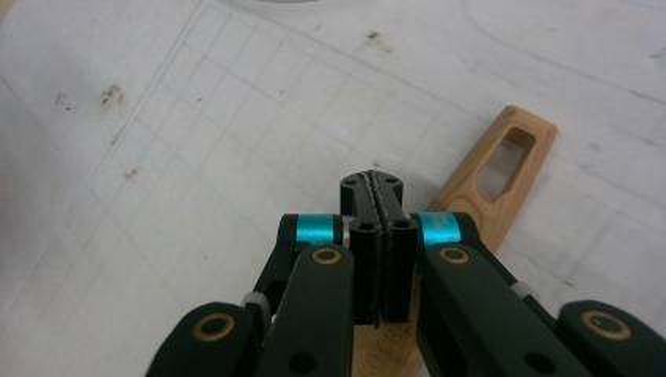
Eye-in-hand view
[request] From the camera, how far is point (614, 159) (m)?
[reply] 0.095
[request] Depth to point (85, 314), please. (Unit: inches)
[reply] 6.6
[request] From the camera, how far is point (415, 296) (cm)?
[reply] 8.4
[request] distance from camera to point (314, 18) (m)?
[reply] 0.148
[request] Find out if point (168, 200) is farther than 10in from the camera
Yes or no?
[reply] No
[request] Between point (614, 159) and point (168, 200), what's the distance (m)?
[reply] 0.170
